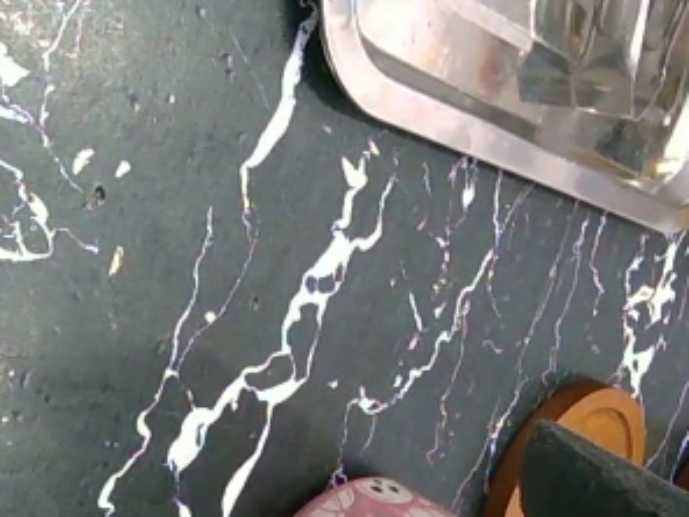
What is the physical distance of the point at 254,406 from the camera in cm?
28.1

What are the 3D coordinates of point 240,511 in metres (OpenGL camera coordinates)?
(-0.033, -0.082, -0.289)

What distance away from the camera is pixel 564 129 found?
355mm

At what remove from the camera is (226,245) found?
10.18 inches

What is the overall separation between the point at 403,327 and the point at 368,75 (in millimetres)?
95

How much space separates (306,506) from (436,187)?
11.6 centimetres

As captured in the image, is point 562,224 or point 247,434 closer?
point 247,434

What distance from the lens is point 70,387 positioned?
234mm

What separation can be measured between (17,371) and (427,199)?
0.150 meters

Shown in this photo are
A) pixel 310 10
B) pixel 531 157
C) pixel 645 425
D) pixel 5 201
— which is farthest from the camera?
pixel 645 425

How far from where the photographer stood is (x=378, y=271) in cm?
30.5

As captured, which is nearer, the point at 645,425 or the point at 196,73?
the point at 196,73

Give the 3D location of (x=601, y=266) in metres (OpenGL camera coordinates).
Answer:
(0.109, -0.004, -0.401)

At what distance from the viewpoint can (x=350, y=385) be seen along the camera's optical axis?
31.0 centimetres

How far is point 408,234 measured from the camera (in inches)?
12.24

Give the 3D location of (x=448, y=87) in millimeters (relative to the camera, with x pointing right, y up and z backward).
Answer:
(33, 54, -301)

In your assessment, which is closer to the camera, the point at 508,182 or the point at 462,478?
the point at 508,182

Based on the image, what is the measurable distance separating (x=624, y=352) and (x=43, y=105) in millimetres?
313

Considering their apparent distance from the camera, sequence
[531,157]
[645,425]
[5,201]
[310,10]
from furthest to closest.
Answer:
[645,425] > [531,157] > [310,10] > [5,201]

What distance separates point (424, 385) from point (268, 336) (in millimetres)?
83

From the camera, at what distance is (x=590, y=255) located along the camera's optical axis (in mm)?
392

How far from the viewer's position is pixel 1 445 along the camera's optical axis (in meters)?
0.224

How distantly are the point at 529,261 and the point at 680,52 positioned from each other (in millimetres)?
115
